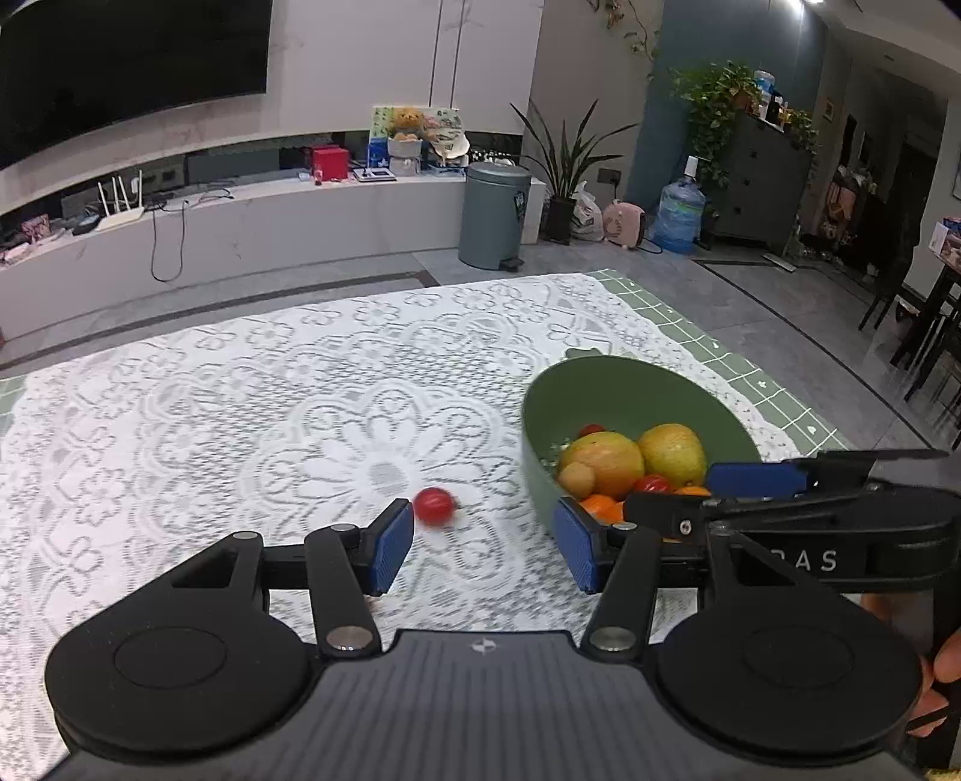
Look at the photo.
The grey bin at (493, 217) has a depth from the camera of 161cm.
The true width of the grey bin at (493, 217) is 25cm.
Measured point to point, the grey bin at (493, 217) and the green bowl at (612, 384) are 140cm apart.
